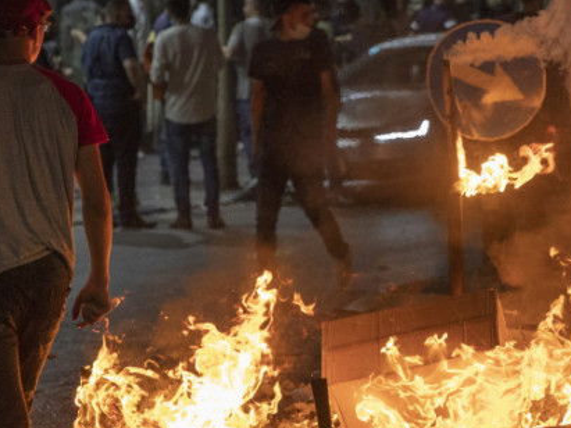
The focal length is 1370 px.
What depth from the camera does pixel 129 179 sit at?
11925mm

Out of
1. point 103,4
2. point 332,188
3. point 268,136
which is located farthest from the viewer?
point 103,4

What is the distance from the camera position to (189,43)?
39.8 ft

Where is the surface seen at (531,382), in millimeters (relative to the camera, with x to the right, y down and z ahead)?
(937, 643, 5204)

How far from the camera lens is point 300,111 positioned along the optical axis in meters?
8.58

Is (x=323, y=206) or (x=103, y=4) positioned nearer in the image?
(x=323, y=206)

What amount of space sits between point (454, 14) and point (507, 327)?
40.8ft

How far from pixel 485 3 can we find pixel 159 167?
6.03 meters

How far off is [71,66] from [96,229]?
565 inches

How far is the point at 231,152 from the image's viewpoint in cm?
1476

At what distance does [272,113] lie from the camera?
8.60 meters

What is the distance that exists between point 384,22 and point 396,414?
13.5 meters

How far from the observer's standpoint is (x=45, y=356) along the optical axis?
13.8 ft

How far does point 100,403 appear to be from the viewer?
5.46 m

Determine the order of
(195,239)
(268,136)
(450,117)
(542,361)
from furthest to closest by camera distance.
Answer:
(195,239) > (268,136) > (450,117) > (542,361)

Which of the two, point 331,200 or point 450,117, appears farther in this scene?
point 331,200

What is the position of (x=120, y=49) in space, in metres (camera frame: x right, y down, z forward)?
(-1.41, -1.41, 11.70)

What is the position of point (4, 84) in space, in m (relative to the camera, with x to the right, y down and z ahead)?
(-0.81, -0.38, 3.99)

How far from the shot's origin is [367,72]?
1389cm

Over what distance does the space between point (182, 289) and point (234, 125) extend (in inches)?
221

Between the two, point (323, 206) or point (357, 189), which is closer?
point (323, 206)

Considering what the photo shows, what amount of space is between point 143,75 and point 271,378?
6.12 meters

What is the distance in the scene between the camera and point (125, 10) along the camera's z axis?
1179cm
